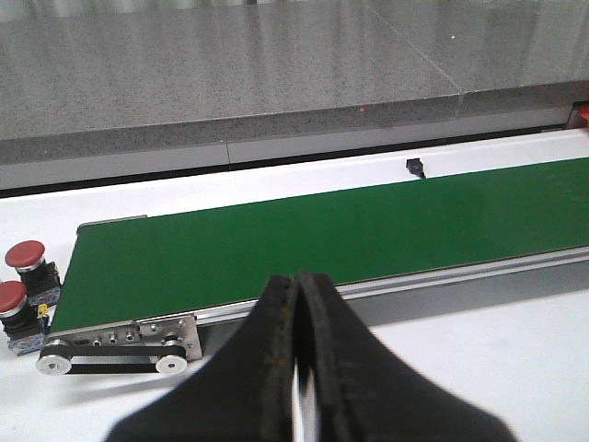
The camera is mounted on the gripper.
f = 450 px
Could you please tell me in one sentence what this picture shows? The picture shows a long, flat device with a green top and metallic sides, resembling a small conveyor belt, on a white surface, with two dark red-topped cylindrical parts at its left end and a dark gripper shape in the foreground.
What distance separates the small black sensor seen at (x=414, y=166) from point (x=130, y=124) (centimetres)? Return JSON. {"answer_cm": 42.7}
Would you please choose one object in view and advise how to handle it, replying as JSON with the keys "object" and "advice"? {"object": "long green-topped device with metallic sides", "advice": "Please support it by its rigid sides at both ends, keep it level, and avoid pulling on the green surface or gripping the rounded parts at the end."}
